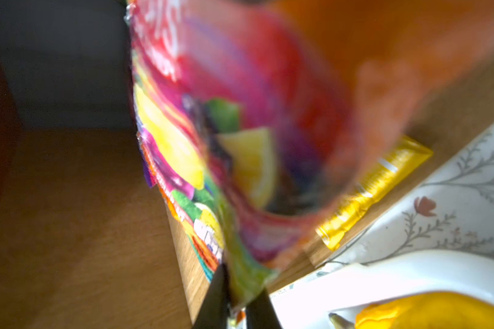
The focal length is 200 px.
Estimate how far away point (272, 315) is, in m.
0.066
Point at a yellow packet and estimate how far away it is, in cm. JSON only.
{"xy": [410, 154], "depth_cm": 14.0}
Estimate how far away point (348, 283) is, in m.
0.116
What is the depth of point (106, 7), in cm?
20.1
